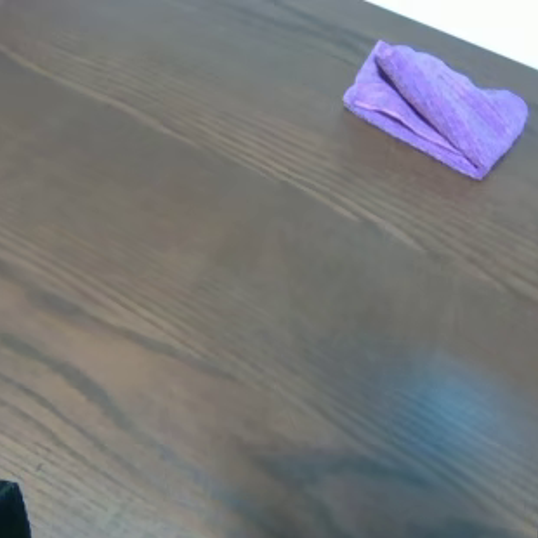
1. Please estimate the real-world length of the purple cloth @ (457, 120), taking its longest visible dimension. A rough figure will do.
about 6 inches
